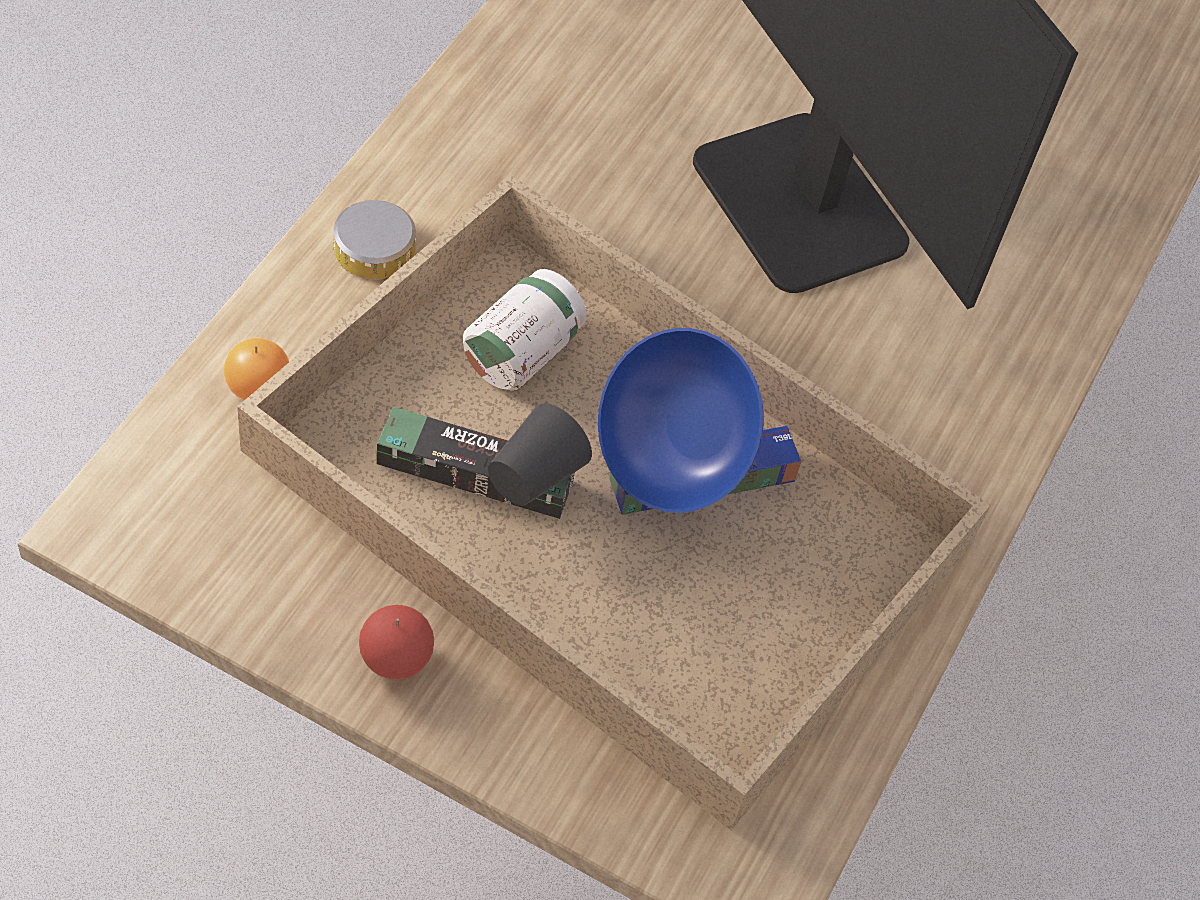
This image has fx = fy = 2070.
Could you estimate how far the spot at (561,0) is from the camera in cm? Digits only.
240
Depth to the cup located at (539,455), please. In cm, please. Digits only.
192
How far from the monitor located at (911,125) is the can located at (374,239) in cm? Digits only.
56
